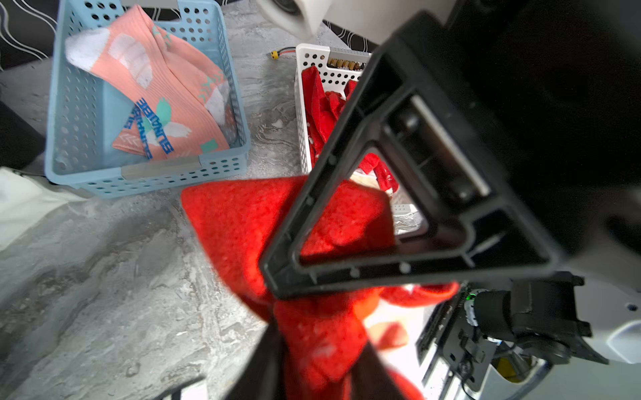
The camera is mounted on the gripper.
Input: If one sentence says the light blue basket seen at (90, 109) is not left of centre and another says the light blue basket seen at (90, 109) is not right of centre, which sentence is wrong, the first or the second?
Output: the first
Input: If this picture were projected onto a screen, which side would the light blue basket seen at (90, 109) be on for the audience in front: right or left?
Output: left
